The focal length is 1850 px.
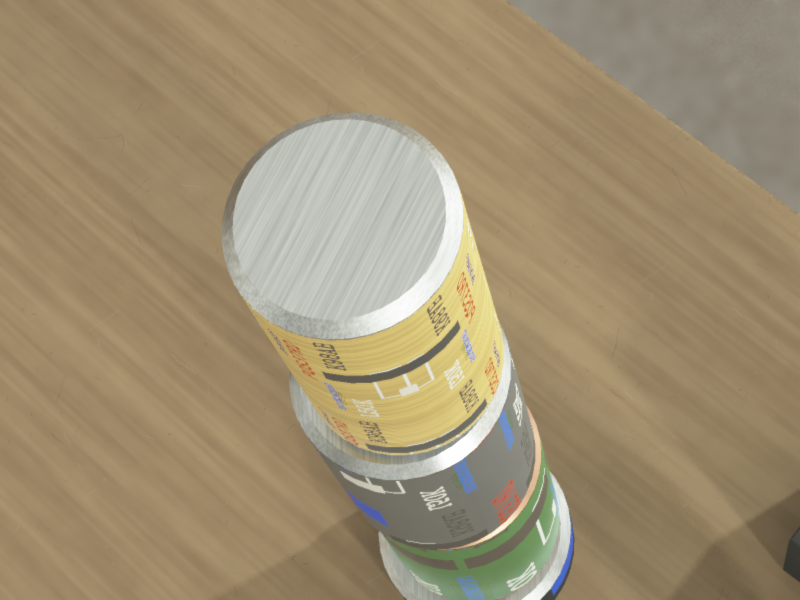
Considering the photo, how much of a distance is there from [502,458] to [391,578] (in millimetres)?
196

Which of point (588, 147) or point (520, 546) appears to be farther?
point (588, 147)

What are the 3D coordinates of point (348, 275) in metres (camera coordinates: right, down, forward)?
(-0.014, -0.006, 0.486)

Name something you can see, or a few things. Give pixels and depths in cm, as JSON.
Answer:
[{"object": "can", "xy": [367, 280], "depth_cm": 48.4}]

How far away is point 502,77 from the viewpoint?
92.2 cm

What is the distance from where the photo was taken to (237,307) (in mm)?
900

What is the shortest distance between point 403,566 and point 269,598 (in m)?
0.076

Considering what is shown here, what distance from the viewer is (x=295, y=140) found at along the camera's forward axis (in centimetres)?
50.2

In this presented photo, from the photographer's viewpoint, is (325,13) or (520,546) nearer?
(520,546)

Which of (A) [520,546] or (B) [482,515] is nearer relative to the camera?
(B) [482,515]

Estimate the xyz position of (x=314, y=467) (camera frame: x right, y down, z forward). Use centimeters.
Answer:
(-4.0, 7.9, 86.5)

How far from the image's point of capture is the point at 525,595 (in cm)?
79.4

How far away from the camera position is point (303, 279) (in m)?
0.487

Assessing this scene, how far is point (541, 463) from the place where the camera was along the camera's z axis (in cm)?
70.7

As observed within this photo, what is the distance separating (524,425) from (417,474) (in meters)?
0.069

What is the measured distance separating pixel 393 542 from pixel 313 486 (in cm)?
14.5

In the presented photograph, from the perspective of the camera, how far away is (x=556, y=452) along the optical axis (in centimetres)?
85.1

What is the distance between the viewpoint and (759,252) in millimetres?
870
